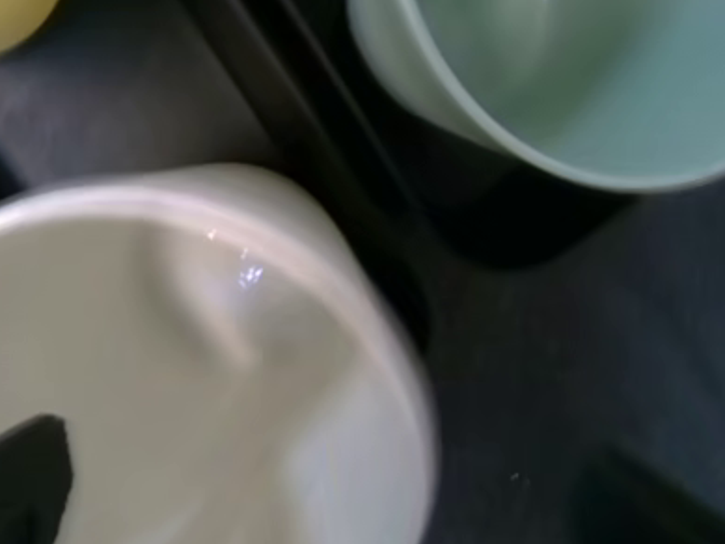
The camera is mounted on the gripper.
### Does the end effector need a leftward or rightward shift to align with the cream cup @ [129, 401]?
left

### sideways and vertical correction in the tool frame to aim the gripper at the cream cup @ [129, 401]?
left by 1.8 inches, down by 1.1 inches

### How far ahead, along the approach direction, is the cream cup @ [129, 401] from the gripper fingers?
approx. 1.4 inches

